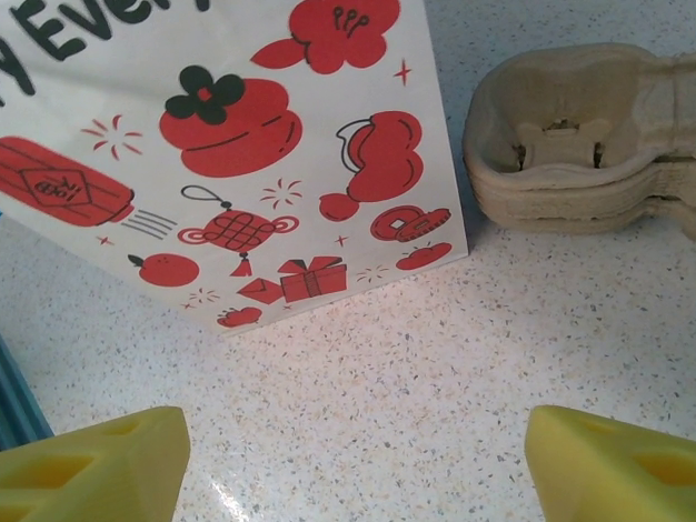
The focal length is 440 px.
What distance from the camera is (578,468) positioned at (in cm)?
7.3

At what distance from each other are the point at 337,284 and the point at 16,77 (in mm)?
219

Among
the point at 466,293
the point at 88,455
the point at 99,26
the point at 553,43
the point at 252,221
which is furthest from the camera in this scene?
the point at 553,43

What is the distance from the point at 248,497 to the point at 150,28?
287 mm

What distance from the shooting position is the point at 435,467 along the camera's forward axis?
0.270 meters

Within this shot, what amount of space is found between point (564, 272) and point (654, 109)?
0.113 metres

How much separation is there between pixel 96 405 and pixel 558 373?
0.371m

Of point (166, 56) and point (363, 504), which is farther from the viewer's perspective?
point (363, 504)

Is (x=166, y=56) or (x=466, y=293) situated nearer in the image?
(x=166, y=56)

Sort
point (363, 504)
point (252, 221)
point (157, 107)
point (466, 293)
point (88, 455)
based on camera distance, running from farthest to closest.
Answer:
point (466, 293) > point (363, 504) > point (252, 221) > point (157, 107) > point (88, 455)

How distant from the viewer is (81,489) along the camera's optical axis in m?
0.060

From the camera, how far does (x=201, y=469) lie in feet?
1.045

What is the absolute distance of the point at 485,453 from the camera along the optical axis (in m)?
0.264

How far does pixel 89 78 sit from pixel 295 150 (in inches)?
3.42

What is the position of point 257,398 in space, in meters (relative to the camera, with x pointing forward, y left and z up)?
(0.329, 0.069, -0.104)

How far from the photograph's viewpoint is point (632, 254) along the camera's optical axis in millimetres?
287

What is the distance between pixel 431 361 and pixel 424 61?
193mm

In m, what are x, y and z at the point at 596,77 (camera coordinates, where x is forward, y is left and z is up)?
(0.260, -0.149, 0.110)

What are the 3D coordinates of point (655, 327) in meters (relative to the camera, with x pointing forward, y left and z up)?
(0.264, -0.189, -0.041)

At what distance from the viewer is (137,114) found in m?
0.172

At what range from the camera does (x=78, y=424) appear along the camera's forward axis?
37.2 cm

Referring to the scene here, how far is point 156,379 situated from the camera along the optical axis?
1.200ft

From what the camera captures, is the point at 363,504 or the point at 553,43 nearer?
the point at 363,504
